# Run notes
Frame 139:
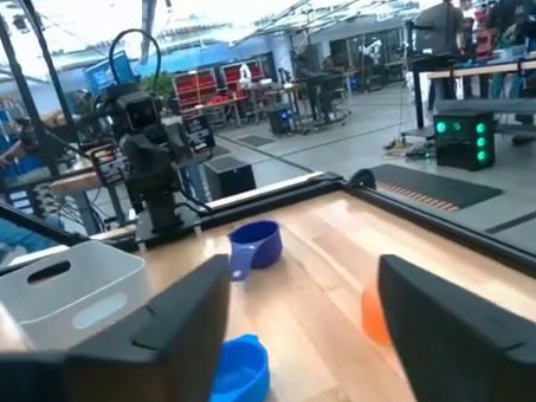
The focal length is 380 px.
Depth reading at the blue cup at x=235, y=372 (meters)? About 0.34 metres.
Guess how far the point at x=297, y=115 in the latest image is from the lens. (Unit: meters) About 5.35 metres.
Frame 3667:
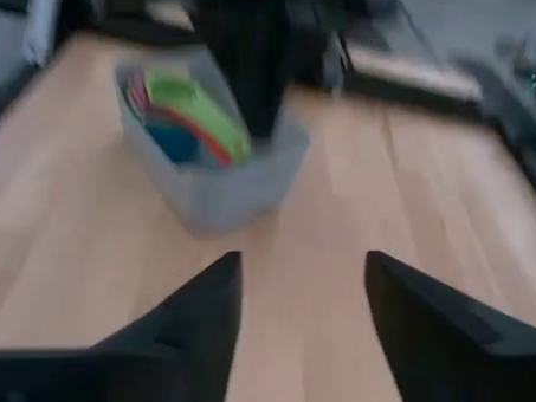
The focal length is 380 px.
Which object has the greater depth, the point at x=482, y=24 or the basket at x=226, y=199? The point at x=482, y=24.
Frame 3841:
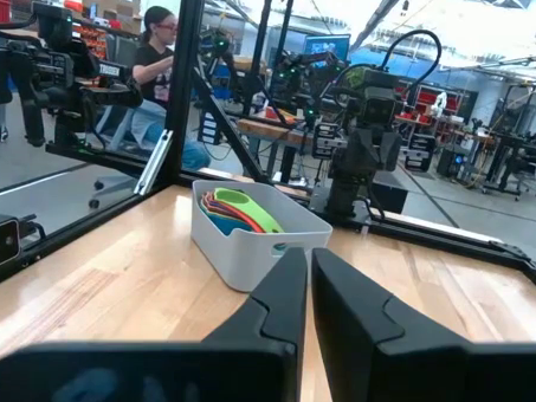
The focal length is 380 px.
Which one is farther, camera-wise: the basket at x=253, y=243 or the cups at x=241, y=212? The cups.
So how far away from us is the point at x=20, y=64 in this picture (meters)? About 0.72 metres.
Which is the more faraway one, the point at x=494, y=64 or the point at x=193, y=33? The point at x=494, y=64.
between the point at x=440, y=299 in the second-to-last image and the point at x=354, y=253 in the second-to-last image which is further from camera The point at x=354, y=253 in the second-to-last image.
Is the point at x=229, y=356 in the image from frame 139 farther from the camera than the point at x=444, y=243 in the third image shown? No.
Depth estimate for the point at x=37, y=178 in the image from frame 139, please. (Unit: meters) About 2.03 metres.
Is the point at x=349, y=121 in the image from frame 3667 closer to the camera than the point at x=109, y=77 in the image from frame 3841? Yes.
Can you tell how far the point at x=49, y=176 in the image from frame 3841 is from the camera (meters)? About 3.13 metres.
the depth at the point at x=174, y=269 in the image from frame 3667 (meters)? About 0.34 metres.
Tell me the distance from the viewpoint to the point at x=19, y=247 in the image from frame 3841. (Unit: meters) About 0.42 metres.
